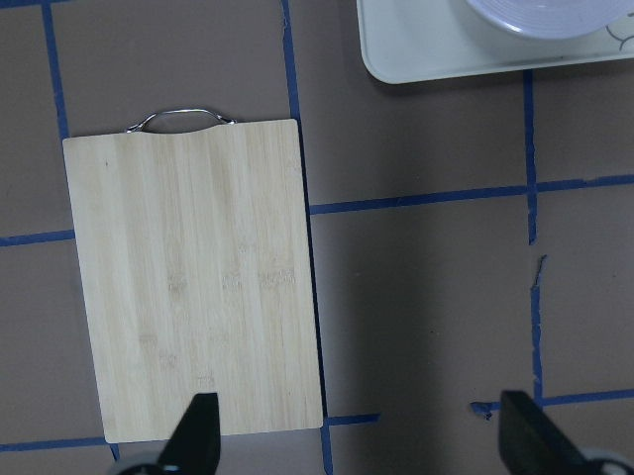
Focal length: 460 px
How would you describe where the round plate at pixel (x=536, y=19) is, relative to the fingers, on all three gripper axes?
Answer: 19.5 cm right; 23.7 cm up; 31.4 cm forward
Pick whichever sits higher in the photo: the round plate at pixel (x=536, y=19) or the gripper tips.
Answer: the round plate at pixel (x=536, y=19)
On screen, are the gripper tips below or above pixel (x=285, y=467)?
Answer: above
